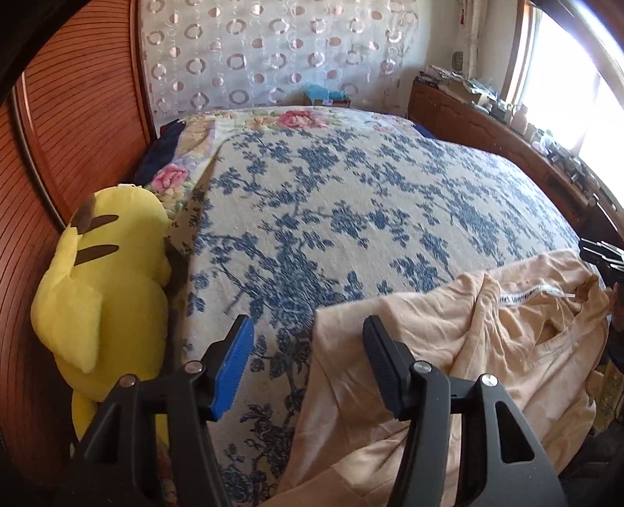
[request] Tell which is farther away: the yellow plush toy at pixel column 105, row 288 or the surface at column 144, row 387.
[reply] The yellow plush toy at pixel column 105, row 288.
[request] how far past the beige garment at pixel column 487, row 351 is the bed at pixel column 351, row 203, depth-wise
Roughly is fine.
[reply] Roughly 12 centimeters.
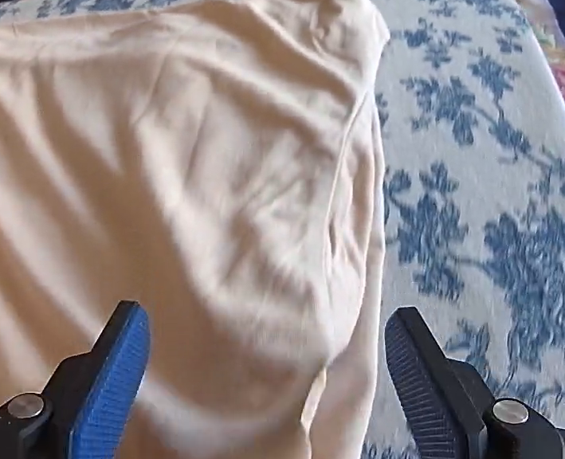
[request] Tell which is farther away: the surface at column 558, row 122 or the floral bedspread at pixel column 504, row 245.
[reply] The surface at column 558, row 122.
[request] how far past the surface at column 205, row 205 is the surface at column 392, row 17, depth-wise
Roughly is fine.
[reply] Roughly 12 centimeters.
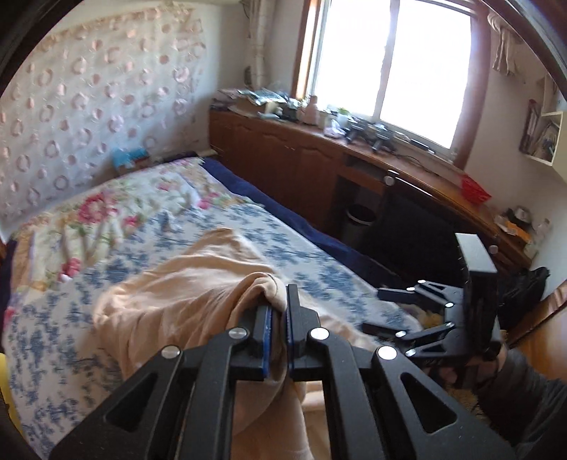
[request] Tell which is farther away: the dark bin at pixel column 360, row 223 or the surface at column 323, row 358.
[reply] The dark bin at pixel column 360, row 223.
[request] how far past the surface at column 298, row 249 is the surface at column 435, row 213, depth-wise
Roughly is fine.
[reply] Roughly 15 centimeters.
